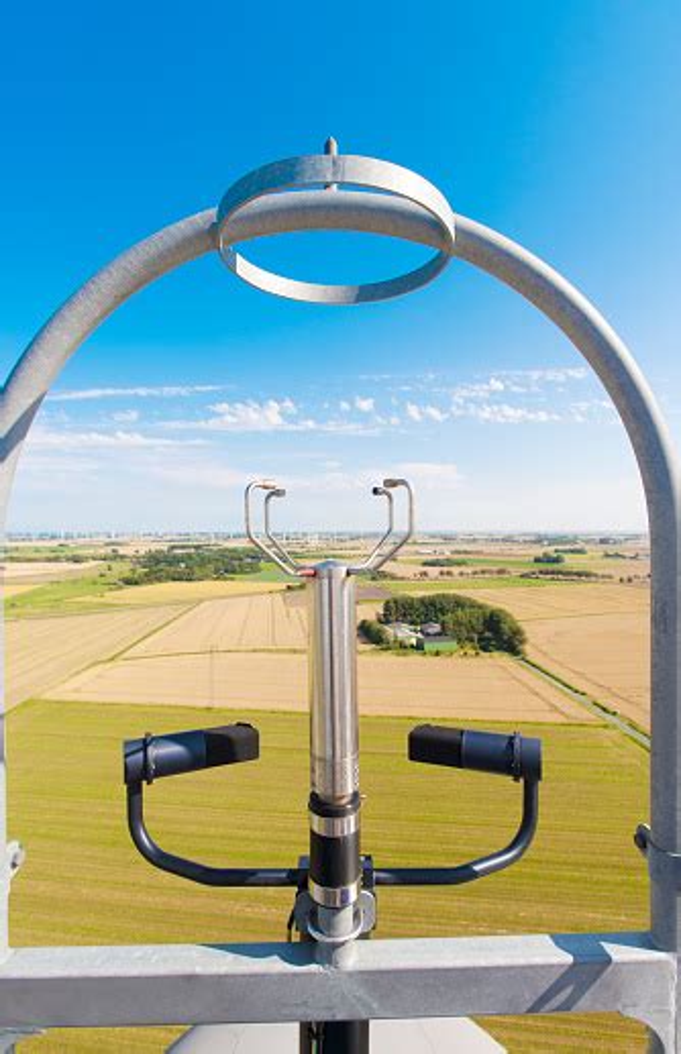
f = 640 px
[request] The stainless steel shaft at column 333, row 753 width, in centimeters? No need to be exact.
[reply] 5 cm
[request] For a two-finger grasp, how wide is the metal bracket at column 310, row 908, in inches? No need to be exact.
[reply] 4 in
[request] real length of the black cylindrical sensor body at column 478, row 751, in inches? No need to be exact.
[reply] 6 in
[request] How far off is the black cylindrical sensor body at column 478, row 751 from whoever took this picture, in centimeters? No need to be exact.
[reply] 70 cm
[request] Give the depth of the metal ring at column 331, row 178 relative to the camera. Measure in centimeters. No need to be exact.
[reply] 59 cm
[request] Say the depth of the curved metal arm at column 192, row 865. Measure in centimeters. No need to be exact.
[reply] 74 cm
